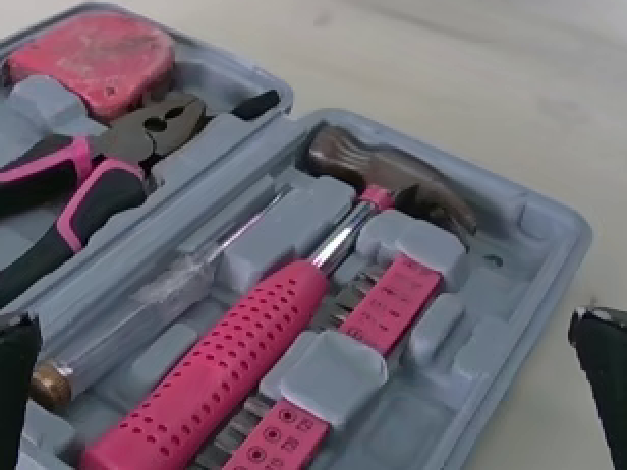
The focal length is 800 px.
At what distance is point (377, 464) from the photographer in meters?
0.22

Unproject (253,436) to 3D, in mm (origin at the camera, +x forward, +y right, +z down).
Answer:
(209, -16, 54)

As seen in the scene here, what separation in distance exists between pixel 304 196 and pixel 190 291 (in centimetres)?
6.5

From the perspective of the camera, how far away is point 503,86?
16.54 inches

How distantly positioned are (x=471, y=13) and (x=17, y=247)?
1.053 ft

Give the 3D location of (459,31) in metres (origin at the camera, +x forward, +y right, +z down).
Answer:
(0.460, 0.081, -0.114)

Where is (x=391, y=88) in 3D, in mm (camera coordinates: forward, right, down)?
(401, 38, -72)

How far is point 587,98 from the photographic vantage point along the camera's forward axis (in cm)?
42.3

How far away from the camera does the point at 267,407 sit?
0.22m

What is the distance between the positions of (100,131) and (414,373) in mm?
157

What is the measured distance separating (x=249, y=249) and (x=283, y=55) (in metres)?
0.17

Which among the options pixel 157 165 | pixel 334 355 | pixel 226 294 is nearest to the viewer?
pixel 334 355

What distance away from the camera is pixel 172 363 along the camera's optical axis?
23.1 centimetres

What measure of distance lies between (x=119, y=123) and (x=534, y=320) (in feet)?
0.56

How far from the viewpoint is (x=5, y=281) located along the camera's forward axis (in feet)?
0.78

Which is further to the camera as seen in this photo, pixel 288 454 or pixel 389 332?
pixel 389 332

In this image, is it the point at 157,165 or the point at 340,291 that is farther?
the point at 157,165

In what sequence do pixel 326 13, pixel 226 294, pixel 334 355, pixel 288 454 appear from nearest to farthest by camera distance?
pixel 288 454, pixel 334 355, pixel 226 294, pixel 326 13

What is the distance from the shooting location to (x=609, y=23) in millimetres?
499

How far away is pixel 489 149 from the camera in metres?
0.37

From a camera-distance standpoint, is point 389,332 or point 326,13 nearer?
point 389,332

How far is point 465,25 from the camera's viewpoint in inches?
18.42

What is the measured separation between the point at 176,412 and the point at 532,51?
32.7cm
